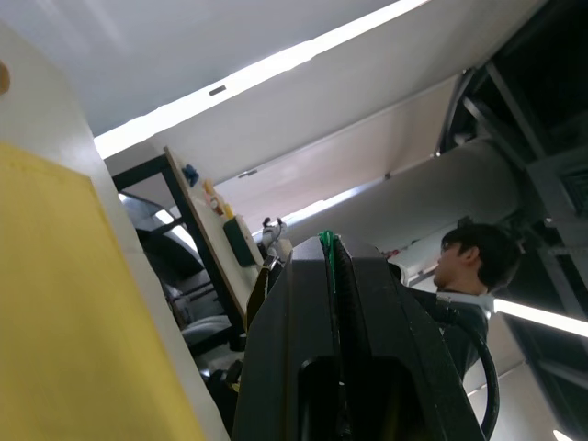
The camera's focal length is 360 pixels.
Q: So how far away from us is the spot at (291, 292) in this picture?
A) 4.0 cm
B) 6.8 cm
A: B
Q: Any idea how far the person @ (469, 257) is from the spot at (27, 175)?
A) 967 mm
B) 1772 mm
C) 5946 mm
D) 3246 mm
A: A
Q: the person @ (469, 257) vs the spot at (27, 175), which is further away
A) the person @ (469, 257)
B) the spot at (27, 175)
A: A
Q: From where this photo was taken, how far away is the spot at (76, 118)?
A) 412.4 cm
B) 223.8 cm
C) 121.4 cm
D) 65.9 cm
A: D
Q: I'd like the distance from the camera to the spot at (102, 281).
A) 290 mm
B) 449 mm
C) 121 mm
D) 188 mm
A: B
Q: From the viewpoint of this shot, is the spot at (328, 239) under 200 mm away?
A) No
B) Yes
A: B
